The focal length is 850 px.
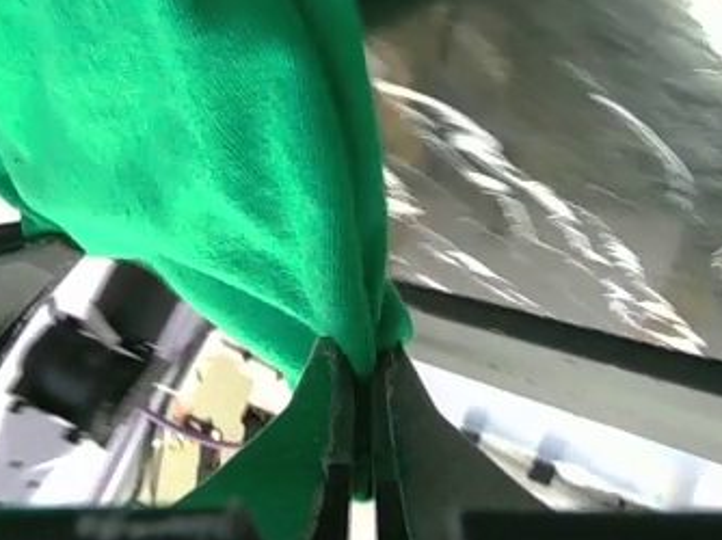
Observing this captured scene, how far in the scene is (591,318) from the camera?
0.906 feet

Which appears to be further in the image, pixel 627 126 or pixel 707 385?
pixel 707 385

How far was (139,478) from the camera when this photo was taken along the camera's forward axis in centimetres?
94.4

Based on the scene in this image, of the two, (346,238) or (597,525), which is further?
(346,238)

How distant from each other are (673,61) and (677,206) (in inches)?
1.99

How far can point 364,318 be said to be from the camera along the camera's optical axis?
0.446 feet

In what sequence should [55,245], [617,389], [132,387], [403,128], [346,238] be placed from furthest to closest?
[132,387] > [617,389] > [55,245] > [403,128] > [346,238]

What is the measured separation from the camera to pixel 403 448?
0.09 m

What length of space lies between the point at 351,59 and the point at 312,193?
0.02m

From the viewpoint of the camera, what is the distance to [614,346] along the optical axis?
1.039 feet

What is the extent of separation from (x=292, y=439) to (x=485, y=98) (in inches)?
3.40

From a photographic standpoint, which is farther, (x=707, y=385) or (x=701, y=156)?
(x=707, y=385)

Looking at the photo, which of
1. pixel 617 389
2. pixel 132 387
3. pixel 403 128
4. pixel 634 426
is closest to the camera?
pixel 403 128

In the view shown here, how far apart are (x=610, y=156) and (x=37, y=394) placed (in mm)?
524

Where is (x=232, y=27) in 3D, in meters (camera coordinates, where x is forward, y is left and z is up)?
(0.117, 0.018, 0.034)

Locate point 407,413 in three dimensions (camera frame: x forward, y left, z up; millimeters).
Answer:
(106, -6, -18)

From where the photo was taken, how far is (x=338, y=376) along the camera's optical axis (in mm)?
121

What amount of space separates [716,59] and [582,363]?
0.783 feet

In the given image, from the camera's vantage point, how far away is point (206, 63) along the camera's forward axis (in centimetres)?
12.2

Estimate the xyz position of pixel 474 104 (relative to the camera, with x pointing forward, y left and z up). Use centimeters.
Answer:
(16.4, -2.2, 3.2)

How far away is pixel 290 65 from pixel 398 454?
0.192 ft

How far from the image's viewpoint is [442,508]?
76 millimetres

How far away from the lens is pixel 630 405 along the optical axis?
368 mm
